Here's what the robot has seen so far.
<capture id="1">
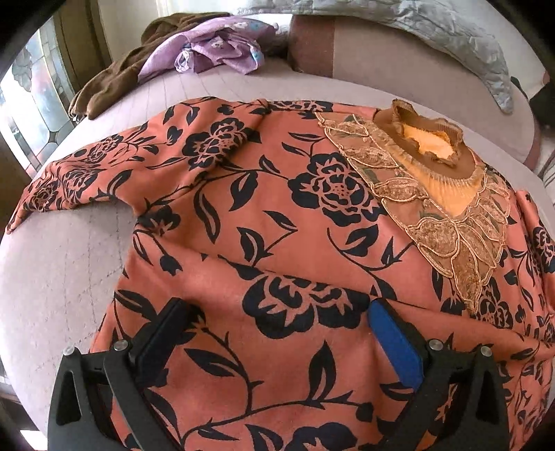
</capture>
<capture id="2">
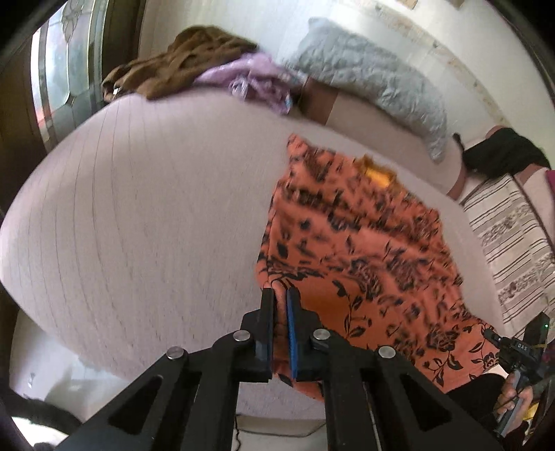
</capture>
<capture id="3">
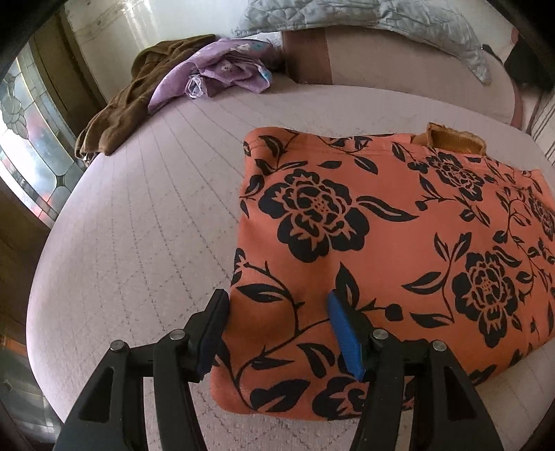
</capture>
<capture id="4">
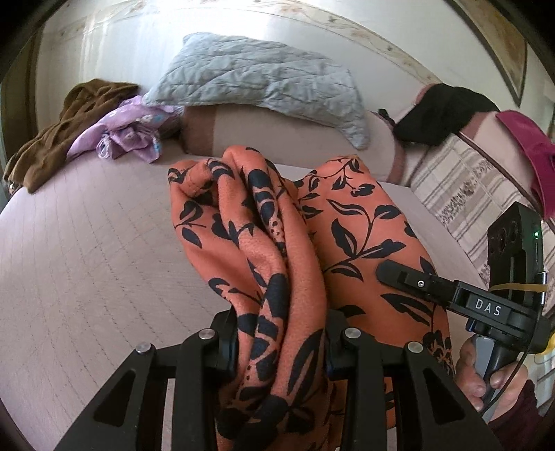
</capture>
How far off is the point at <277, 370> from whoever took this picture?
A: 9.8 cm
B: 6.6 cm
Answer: B
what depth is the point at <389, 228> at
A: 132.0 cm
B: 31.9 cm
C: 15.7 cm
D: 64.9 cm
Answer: C
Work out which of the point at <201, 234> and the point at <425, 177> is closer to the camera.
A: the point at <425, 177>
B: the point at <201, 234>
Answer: B
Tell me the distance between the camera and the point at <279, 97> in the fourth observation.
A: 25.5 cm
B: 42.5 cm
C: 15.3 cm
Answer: B
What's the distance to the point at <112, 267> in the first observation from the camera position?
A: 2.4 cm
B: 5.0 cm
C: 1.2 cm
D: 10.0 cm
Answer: D
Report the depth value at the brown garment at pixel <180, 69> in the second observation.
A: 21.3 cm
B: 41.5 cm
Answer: B
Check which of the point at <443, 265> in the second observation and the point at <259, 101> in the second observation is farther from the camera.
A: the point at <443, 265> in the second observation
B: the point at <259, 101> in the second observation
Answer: B
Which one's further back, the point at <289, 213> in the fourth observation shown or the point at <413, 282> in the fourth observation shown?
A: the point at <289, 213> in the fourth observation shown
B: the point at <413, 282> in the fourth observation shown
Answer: B
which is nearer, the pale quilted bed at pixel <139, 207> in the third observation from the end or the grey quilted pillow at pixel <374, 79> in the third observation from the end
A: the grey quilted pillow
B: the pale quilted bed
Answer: B
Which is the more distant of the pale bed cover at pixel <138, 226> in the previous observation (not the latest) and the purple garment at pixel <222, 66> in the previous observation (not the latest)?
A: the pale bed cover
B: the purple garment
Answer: B
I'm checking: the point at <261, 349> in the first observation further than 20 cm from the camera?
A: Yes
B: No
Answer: B
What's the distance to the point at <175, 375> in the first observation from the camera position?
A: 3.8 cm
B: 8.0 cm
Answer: B
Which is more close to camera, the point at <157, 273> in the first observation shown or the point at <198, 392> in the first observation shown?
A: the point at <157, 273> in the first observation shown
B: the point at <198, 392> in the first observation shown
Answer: B
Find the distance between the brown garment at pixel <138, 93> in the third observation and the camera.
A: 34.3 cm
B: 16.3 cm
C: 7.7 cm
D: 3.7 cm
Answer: A
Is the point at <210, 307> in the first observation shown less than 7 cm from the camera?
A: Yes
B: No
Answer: B
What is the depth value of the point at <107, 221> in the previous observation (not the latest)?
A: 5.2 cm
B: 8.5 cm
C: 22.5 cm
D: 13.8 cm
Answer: C
